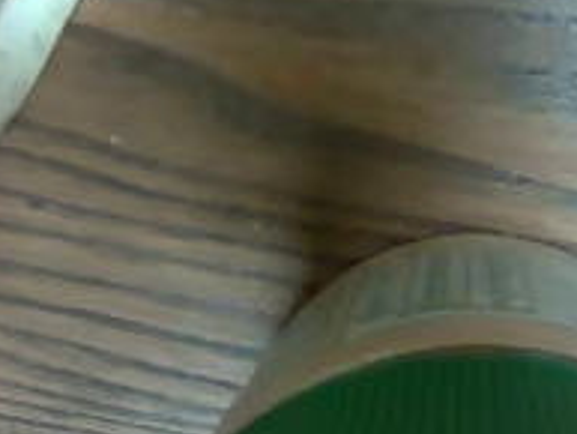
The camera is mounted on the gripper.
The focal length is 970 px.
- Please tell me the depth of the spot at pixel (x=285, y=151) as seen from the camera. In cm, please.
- 14.5 centimeters.
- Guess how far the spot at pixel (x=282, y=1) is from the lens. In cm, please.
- That's 14.2 centimeters.
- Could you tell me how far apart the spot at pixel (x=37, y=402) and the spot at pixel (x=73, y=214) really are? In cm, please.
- 3.0 centimeters or so.
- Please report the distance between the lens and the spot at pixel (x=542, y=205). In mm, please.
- Close to 140 millimeters.
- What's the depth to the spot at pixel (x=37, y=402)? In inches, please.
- That's 6.2 inches.
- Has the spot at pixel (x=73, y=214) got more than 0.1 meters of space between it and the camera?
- yep
